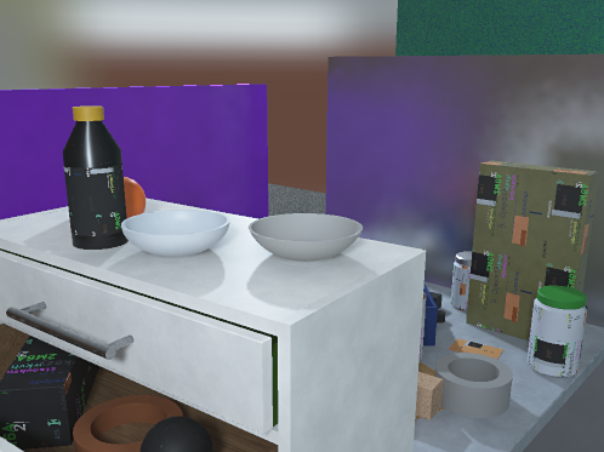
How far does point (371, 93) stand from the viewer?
4.890ft

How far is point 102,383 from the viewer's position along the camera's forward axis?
2.429ft

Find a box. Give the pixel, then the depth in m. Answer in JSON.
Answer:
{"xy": [43, 395], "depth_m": 0.598}

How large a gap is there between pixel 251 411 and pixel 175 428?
0.098 metres

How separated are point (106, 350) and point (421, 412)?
1.676 feet

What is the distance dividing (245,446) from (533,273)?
2.250 ft

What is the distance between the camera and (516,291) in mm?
1116

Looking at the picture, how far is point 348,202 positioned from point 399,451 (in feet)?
3.238

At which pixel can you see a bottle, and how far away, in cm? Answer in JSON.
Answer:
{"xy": [93, 182], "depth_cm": 62.0}

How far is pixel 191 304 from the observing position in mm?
511

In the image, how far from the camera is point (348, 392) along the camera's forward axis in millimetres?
542

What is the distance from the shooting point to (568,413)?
4.273 ft

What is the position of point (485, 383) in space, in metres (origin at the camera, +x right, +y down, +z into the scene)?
(0.266, 0.228, 0.866)

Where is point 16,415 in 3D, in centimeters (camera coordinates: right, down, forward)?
(-28.5, 18.9, 59.9)

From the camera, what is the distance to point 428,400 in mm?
852

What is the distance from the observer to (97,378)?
75.2 cm
